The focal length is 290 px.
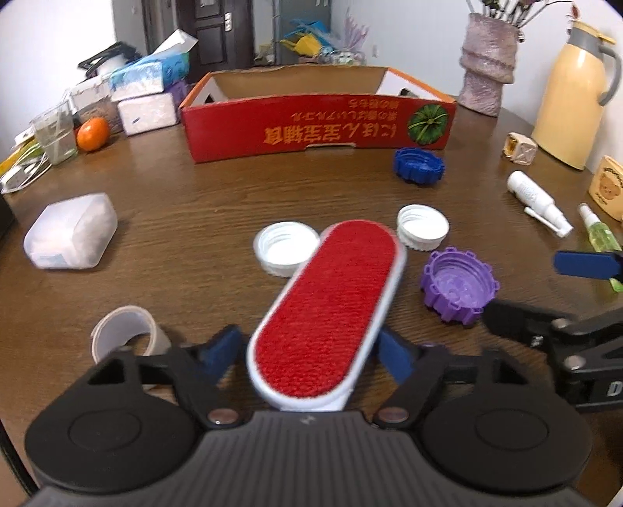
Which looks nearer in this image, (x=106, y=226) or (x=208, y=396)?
(x=208, y=396)

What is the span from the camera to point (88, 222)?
18.7 centimetres

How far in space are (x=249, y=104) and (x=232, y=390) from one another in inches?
10.25

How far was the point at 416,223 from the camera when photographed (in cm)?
21.5

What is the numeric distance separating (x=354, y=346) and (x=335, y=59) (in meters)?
2.033

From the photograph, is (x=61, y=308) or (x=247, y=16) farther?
(x=247, y=16)

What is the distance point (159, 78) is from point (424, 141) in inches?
15.77

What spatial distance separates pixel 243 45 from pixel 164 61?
4.373 meters

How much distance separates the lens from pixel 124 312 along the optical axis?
0.144 metres

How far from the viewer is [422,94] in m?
0.359

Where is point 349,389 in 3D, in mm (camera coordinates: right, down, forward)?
(17, 56, 117)

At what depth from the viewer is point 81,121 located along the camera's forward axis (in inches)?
15.09

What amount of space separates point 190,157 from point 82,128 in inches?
10.27

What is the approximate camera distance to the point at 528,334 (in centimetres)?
9.3

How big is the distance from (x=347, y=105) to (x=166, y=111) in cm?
30.4

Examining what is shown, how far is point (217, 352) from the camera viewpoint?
4.31 inches

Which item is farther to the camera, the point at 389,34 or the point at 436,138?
the point at 389,34

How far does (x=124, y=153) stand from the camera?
35.3cm

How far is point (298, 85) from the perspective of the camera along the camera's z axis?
17.75 inches

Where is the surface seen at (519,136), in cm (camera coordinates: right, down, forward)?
(32.1, -18.7, 32.9)

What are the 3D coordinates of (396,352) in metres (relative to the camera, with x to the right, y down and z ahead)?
(0.036, 0.038, 0.112)

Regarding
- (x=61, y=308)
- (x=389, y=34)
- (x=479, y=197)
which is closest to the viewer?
(x=61, y=308)

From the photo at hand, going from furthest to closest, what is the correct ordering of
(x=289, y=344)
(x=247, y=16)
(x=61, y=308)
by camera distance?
(x=247, y=16) → (x=61, y=308) → (x=289, y=344)
